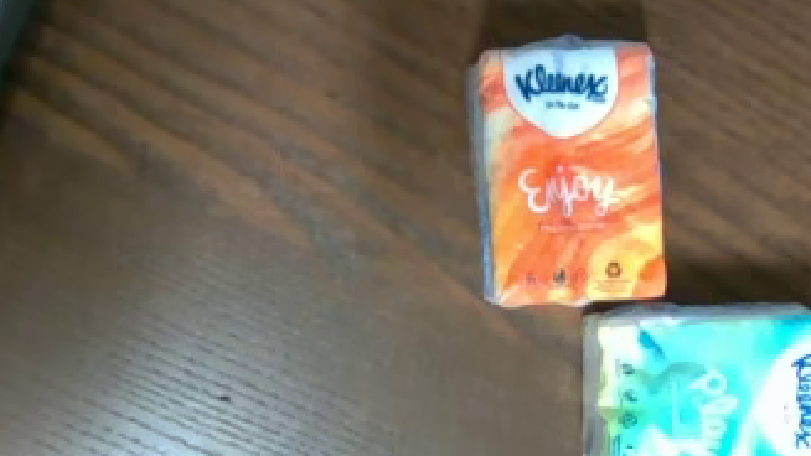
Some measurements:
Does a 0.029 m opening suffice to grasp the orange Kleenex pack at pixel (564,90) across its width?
No.
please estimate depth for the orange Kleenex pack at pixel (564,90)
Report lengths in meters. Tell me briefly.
Along the camera's viewing axis, the orange Kleenex pack at pixel (564,90) is 0.229 m out.
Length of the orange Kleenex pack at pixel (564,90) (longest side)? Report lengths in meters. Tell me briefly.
The physical length of the orange Kleenex pack at pixel (564,90) comes to roughly 0.075 m.
